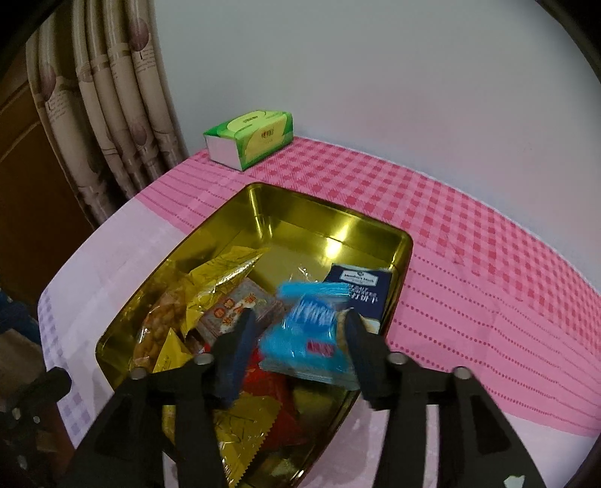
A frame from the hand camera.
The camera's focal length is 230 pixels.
**Question:** Range to the gold tin seen at column 263, row 188 (centimeters)? Digits only.
**Answer:** 23.8

**Question:** Are the camera and the surface at column 251, row 446 more than 6.4cm apart? Yes or no?
**Answer:** yes

**Question:** distance the navy packet seen at column 361, row 285 and the green tissue box seen at column 250, row 139
Give it in centimeters. Digits only.
**Answer:** 28.2

**Question:** how far away is the blue packet seen at column 308, row 330 from the camera in this shot
Give it in centimeters. Digits only.
**Answer:** 11.5

**Question:** Estimate the distance from the camera to the green tissue box seen at column 250, row 139. Give it in centimeters. Digits only.
**Answer:** 32.4

**Question:** Need the camera-distance difference: the surface at column 218, row 140 minus the navy packet seen at column 361, row 285. Give it in centimeters. Digits only.
**Answer:** 15.9

**Question:** Need to know the nearer one: the surface at column 232, row 109 or the surface at column 112, row 279.
**Answer:** surface at column 112, row 279

